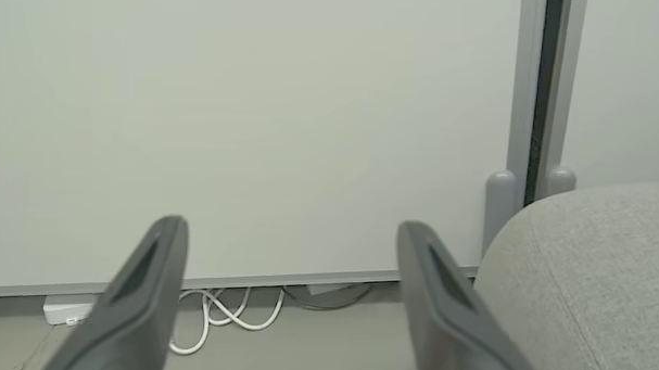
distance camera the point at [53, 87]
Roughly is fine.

Close to 71cm.

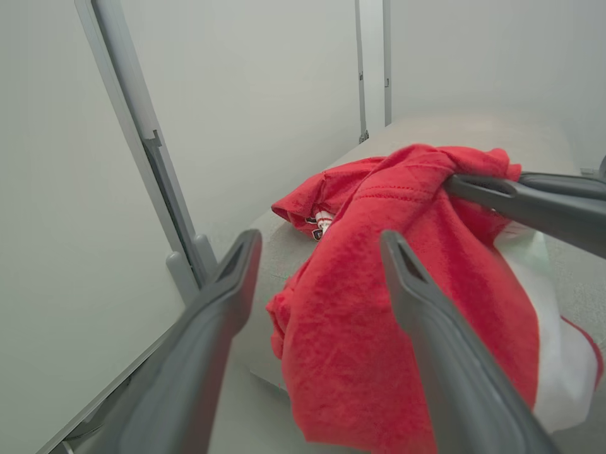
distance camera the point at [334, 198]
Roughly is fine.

Close to 40cm.

